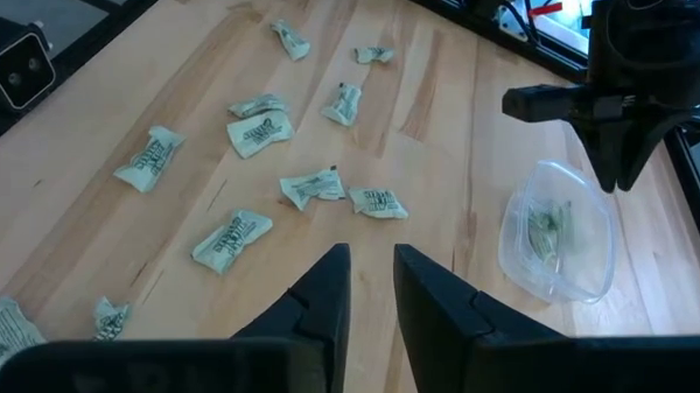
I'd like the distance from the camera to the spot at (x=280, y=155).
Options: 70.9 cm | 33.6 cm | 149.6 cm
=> 33.6 cm
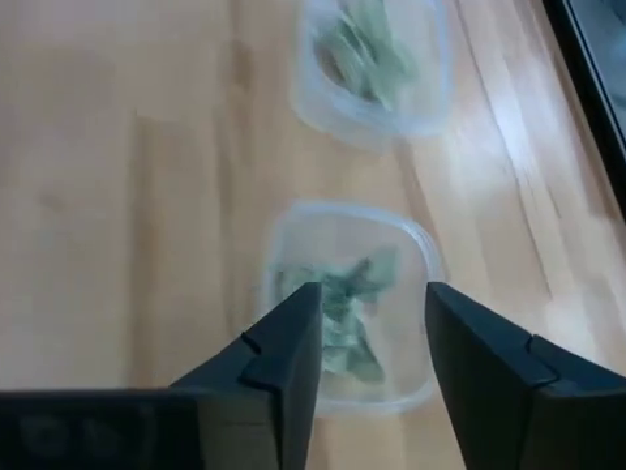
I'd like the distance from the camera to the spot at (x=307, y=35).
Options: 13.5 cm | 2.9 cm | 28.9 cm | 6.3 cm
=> 28.9 cm
